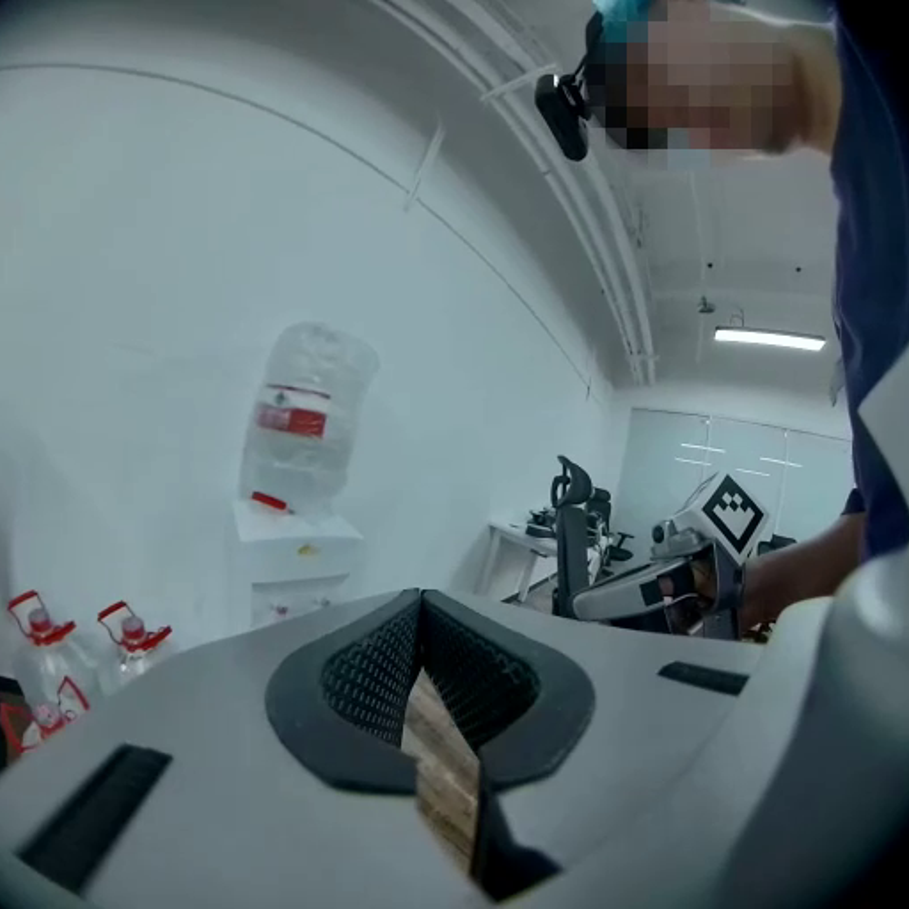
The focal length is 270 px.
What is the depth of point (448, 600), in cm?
9.9
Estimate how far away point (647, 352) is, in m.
2.389
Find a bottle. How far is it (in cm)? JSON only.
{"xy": [320, 370], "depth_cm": 56.0}
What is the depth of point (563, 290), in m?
1.917
